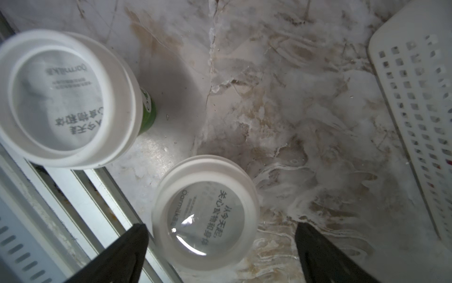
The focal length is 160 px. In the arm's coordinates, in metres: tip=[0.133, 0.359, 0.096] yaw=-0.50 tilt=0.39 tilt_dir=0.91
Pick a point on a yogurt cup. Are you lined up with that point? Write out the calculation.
Yogurt cup: pixel (205, 215)
Where the gripper would land: (222, 219)
Offset right in the picture ≈ -0.012 m
Offset up in the picture ≈ 0.003 m
Picture right, in the arm's axes = (cos(yaw), sin(yaw)) = (cos(-0.50), sin(-0.50)) = (0.878, -0.479)
Picture up, in the arm's axes = (-sin(yaw), cos(yaw)) = (0.479, 0.878)
Move = offset right · picture right + offset up · picture up = -0.012 · (0.878, -0.479) + 0.003 · (0.479, 0.878) = (-0.009, 0.008) m
Target = tip + move = (0.133, 0.359) + (-0.009, 0.008) = (0.124, 0.367) m
Length of the move = √((-0.009)² + 0.008²) = 0.012 m
Lined up (within 0.02 m)? 0.012 < 0.02, so yes
